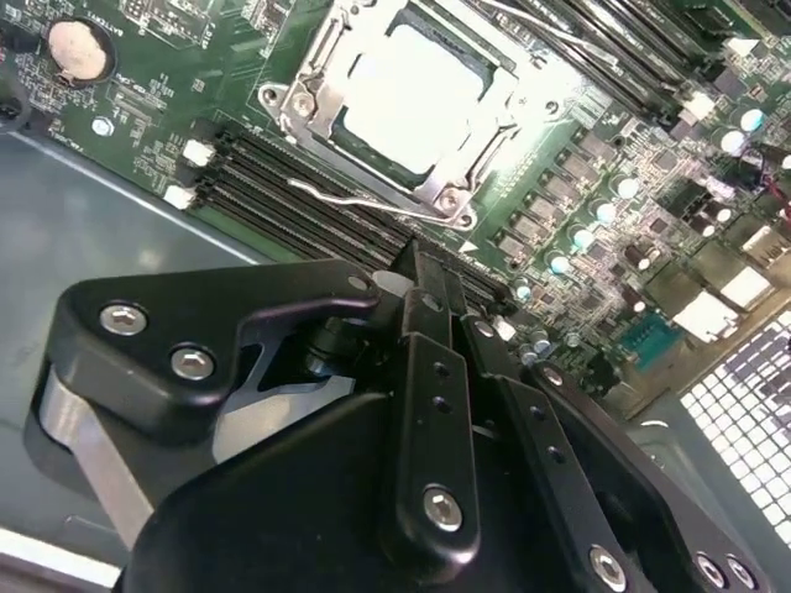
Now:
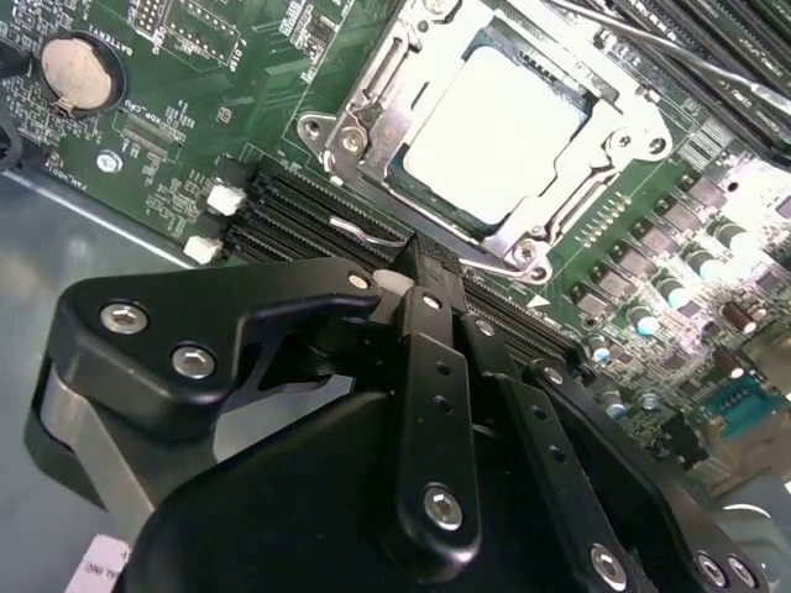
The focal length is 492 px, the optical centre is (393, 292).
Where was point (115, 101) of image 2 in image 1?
[108, 74]
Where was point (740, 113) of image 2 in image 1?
[614, 79]
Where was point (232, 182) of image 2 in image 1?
[204, 137]
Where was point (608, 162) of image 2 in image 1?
[512, 121]
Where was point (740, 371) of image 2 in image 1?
[642, 305]
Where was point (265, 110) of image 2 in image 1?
[231, 81]
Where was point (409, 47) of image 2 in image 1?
[344, 26]
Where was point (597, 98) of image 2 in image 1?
[496, 66]
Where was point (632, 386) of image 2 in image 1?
[556, 325]
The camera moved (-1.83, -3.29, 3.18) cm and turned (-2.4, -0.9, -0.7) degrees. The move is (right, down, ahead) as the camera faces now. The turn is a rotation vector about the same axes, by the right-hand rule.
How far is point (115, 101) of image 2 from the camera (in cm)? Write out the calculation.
Match in image 1: (108, 74)
Lens distortion: small
With the camera's turn undone = (108, 74) rotated by (2.4, 0.9, 0.7) degrees = (116, 47)
Disparity in y = 47 - 101 = -54 px
Pixels from centre = 47 - 292 = -245 px
Depth = (focal length · move down - pixels from centre · move ahead) / disparity = (492 · (-3.29) - (-245) · 3.18) / (-54) = (-1618.68 - (-779.1)) / (-54) = -839.58 / (-54) = 15.5 cm
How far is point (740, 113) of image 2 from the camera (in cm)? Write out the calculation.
Match in image 1: (614, 79)
Lens distortion: small
With the camera's turn undone = (614, 79) rotated by (2.4, 0.9, 0.7) degrees = (631, 55)
Disparity in x = 631 - 740 = -109 px
Pixels from centre = 631 - 393 = 238 px
Depth = (focal length · move right - pixels from centre · move ahead) / disparity = (492 · (-1.83) - 238 · 3.18) / (-109) = (-900.36 - 756.84) / (-109) = -1657.2 / (-109) = 15.2 cm
